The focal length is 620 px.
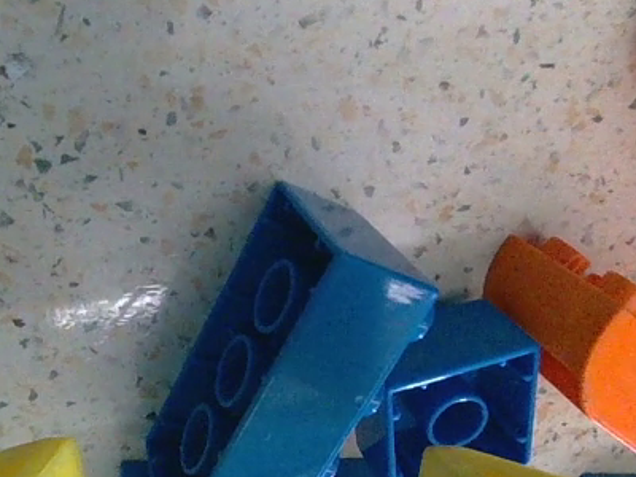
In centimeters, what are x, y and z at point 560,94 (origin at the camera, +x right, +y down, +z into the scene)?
(4.7, -2.8, 12.7)

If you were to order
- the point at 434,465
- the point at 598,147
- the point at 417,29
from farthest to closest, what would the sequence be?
the point at 598,147 > the point at 417,29 > the point at 434,465

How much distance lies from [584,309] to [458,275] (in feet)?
0.09

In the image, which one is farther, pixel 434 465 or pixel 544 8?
pixel 544 8

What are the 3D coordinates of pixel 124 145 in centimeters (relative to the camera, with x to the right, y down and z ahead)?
(-3.3, -1.6, 10.2)

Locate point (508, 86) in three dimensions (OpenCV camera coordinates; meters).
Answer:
(0.035, -0.029, 0.122)

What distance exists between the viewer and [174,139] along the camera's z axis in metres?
0.10

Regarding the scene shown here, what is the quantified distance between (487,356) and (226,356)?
4.9 cm

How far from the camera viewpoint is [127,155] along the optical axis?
0.337 feet

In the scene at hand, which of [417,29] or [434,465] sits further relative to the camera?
[417,29]

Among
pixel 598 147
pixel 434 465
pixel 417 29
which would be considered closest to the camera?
pixel 434 465

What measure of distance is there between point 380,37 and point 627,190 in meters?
0.07

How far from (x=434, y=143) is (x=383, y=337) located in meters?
0.04

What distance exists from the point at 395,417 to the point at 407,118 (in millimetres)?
57

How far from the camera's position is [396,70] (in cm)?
11.3

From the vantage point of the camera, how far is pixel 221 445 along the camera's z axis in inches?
3.94

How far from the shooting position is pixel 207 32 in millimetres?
99

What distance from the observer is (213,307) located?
0.394ft

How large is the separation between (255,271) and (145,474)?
0.05 m

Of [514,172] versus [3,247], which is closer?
[3,247]

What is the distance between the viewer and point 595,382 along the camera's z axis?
0.12 meters

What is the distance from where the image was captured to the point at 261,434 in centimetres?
9.6

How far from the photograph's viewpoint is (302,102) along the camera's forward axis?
0.11m
